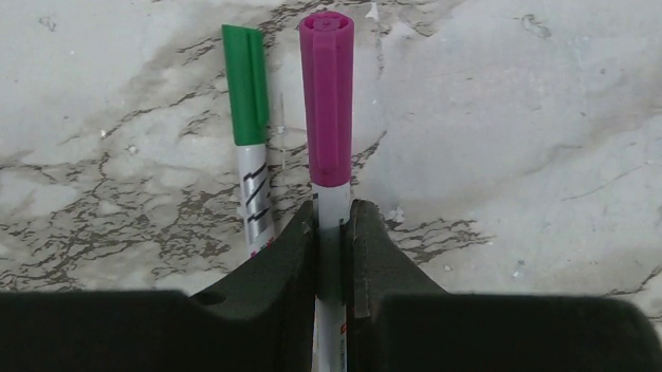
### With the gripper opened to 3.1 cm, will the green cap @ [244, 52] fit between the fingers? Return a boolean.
true

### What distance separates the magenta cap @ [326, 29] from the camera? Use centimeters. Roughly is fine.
10 cm

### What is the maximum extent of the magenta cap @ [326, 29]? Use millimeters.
46 mm

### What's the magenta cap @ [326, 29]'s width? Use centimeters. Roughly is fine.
1 cm

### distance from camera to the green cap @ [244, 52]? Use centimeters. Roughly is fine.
15 cm

